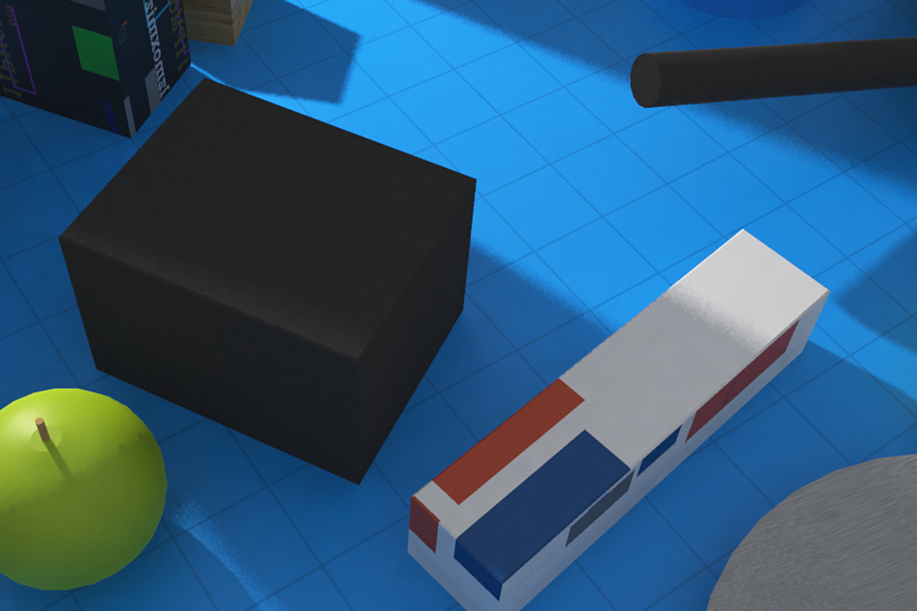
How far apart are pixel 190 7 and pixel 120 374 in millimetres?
200

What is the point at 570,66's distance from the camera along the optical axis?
600 millimetres

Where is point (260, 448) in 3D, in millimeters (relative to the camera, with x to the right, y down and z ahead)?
(-73, 53, 457)

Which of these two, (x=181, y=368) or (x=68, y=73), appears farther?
(x=68, y=73)

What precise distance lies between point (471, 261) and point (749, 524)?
0.156 metres

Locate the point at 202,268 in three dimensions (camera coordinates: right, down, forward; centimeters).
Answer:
(-8.4, -1.2, 40.8)

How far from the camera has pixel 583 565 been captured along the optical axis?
1.428 ft

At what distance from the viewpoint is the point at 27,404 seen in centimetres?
39.7

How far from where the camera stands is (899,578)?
0.433 m

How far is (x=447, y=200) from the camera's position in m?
0.434

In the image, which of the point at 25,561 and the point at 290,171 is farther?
the point at 290,171

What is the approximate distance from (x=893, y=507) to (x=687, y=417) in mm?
83

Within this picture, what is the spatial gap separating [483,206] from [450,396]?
0.101 metres

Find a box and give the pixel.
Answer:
[611,428]

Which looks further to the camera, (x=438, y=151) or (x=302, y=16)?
(x=302, y=16)

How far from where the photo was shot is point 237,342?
41.3 cm

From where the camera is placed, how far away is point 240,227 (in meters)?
0.420

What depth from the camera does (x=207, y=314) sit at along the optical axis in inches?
16.06
